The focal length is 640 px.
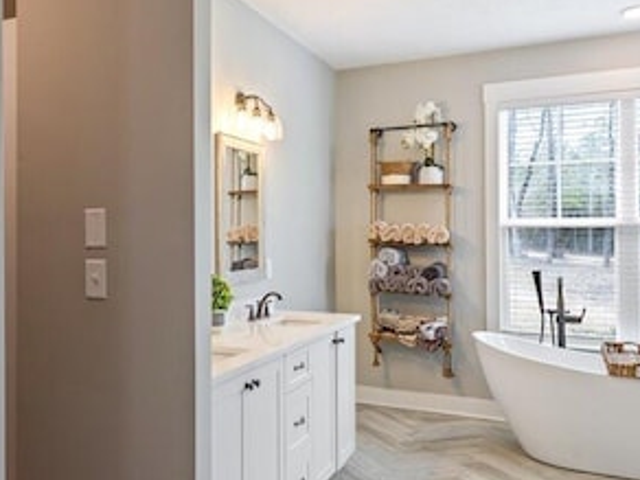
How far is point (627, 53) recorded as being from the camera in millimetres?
4722

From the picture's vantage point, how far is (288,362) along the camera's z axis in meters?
2.80

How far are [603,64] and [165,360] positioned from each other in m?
3.98

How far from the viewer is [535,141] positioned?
16.3 ft

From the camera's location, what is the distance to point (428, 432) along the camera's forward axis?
4.56 m

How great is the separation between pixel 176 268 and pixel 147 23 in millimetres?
768

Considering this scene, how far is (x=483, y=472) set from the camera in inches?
153

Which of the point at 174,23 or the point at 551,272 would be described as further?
the point at 551,272

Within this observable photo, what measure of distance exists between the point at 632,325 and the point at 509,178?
124 centimetres

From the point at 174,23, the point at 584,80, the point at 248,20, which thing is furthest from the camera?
the point at 584,80

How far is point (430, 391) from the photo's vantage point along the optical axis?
5.08 metres

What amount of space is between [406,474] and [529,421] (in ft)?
2.76

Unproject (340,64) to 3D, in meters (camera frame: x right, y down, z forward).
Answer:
(0.12, -1.37, 5.13)

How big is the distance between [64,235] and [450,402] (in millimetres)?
3679

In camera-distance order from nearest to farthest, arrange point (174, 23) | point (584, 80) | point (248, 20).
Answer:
point (174, 23)
point (248, 20)
point (584, 80)

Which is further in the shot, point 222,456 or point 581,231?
point 581,231

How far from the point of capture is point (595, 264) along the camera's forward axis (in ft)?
16.0

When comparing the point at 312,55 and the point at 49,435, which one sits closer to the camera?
the point at 49,435

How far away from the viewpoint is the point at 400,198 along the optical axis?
16.9ft

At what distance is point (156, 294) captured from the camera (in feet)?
6.30

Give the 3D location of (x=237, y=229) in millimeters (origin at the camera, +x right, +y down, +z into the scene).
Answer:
(-472, -61, 3518)

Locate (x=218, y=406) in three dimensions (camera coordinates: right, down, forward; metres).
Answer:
(-0.36, 0.57, 2.17)

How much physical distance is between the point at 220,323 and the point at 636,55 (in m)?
3.38
